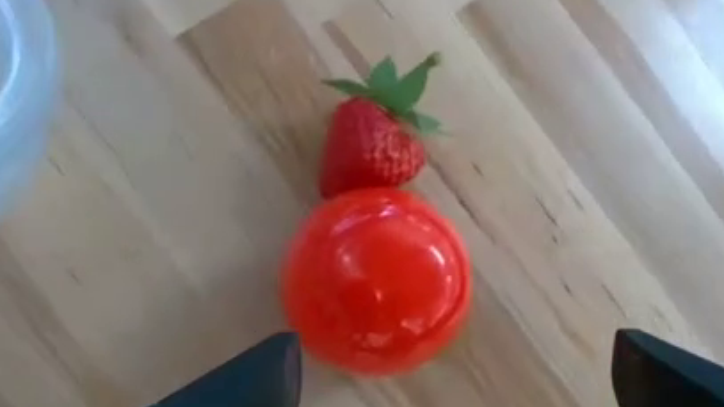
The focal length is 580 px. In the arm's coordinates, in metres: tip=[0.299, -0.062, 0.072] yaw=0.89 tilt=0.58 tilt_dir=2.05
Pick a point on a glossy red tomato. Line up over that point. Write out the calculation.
Glossy red tomato: pixel (376, 263)
Spot straight below the gripper: (403, 353)
Offset right in the picture ≈ -0.009 m
Offset up in the picture ≈ 0.022 m
Picture right, in the arm's axes = (cos(yaw), sin(yaw)) = (cos(0.89), sin(0.89)) = (0.629, 0.777)
Picture up, in the arm's axes = (-sin(yaw), cos(yaw)) = (-0.777, 0.629)
Move = offset right · picture right + offset up · picture up = -0.009 · (0.629, 0.777) + 0.022 · (-0.777, 0.629) = (-0.023, 0.007) m
Goal = tip + move = (0.299, -0.062) + (-0.023, 0.007) = (0.276, -0.055) m
Length of the move = √((-0.023)² + 0.007²) = 0.024 m
Lined up already (within 0.02 m)? 0.024 ≥ 0.02, so no
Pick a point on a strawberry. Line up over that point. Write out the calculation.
Strawberry: pixel (376, 130)
Spot straight below the gripper: (403, 353)
Offset right in the picture ≈ -0.007 m
Offset up in the picture ≈ 0.065 m
Picture right, in the arm's axes = (cos(yaw), sin(yaw)) = (cos(0.89), sin(0.89)) = (0.629, 0.777)
Picture up, in the arm's axes = (-sin(yaw), cos(yaw)) = (-0.777, 0.629)
Move = offset right · picture right + offset up · picture up = -0.007 · (0.629, 0.777) + 0.065 · (-0.777, 0.629) = (-0.055, 0.035) m
Goal = tip + move = (0.299, -0.062) + (-0.055, 0.035) = (0.244, -0.027) m
Length of the move = √((-0.055)² + 0.035²) = 0.065 m
Lined up already (within 0.02 m)? 0.065 ≥ 0.02, so no
